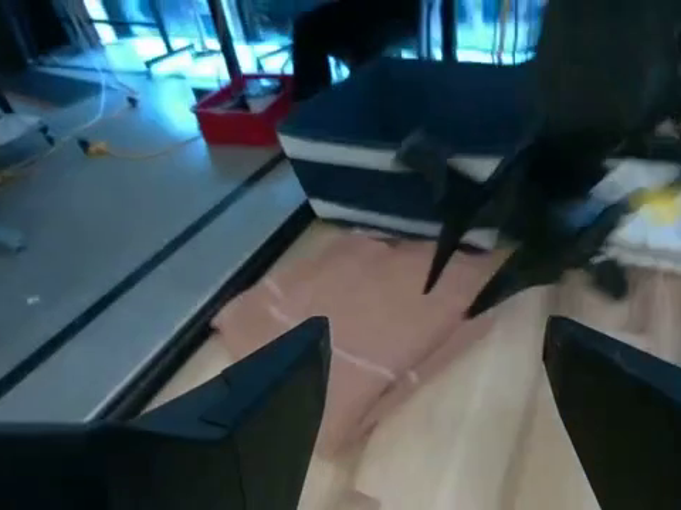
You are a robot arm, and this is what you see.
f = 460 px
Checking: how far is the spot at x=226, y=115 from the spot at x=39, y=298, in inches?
That's roughly 56.8 inches.

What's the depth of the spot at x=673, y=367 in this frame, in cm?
Roughly 6.9 centimetres.

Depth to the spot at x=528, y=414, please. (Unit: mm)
It's 353 millimetres away.

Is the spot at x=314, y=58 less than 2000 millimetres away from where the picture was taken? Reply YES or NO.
NO

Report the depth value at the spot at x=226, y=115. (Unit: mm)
The spot at x=226, y=115 sits about 2770 millimetres away.

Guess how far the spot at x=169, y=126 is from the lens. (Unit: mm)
2980 millimetres.

